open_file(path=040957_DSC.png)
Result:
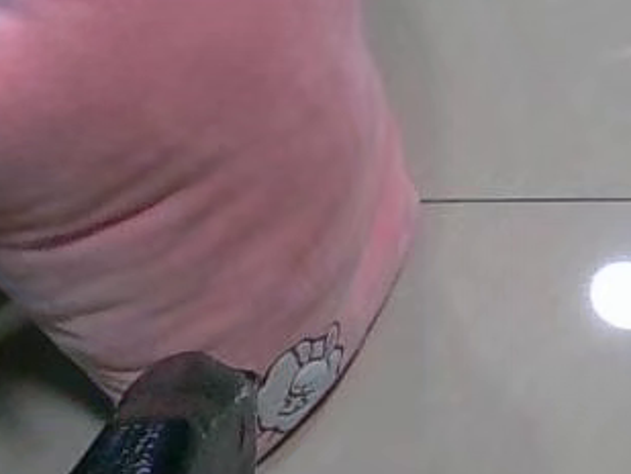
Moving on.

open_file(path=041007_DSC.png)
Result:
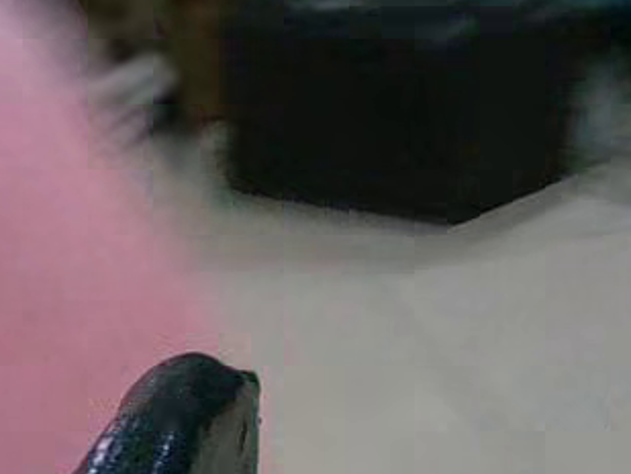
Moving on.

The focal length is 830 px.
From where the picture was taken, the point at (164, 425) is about 8 cm away.
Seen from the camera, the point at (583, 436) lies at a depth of 82 cm.
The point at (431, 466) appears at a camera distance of 79 cm.
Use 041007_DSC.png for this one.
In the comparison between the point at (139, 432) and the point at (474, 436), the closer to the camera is the point at (139, 432).
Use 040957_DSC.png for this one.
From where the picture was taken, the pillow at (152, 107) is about 32 cm away.
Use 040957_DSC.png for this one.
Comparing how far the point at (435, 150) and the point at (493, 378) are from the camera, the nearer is the point at (493, 378).
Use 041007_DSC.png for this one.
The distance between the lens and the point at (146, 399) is 8 cm.
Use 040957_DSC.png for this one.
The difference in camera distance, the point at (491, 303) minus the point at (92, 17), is 26 cm.
